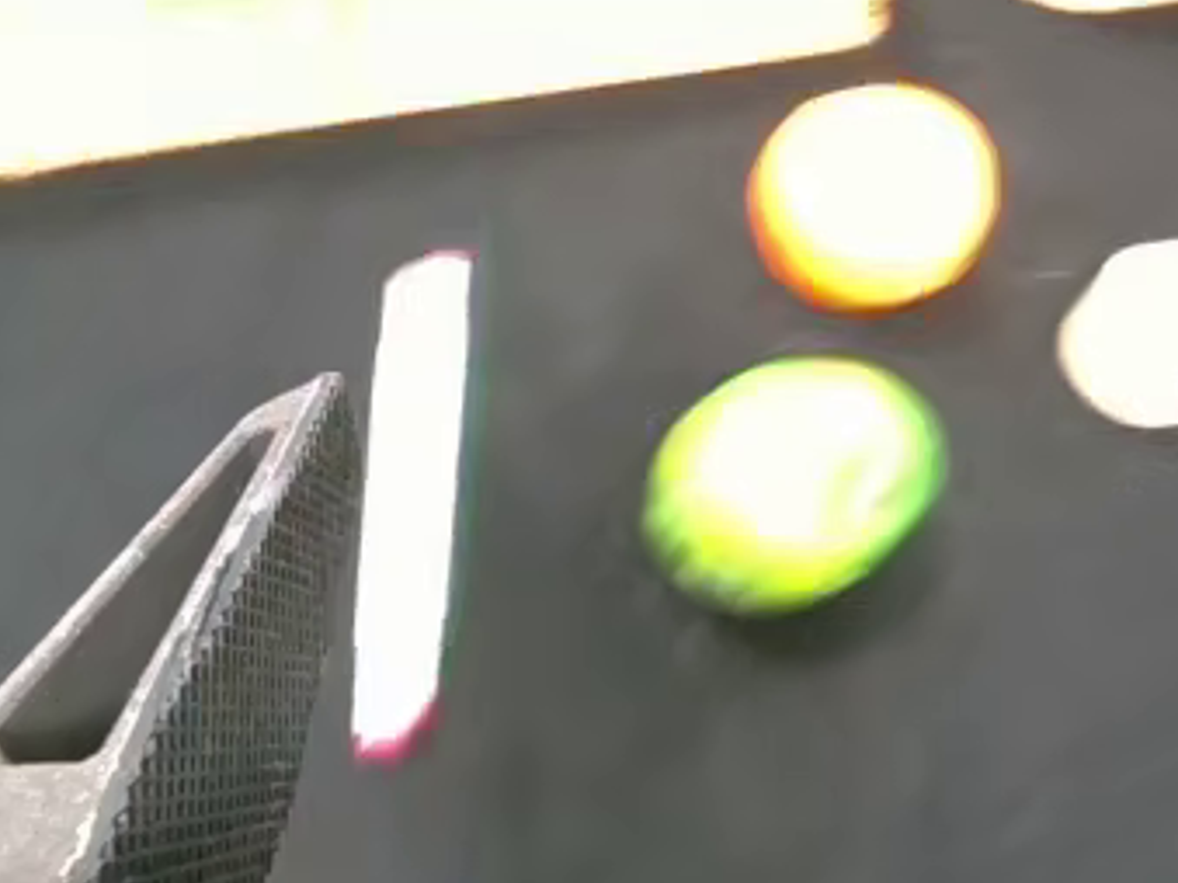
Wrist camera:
(1) Would the green fruit seen at (794, 484) go between two walls 10 cm apart?
(A) No
(B) Yes
Solution: (B) Yes
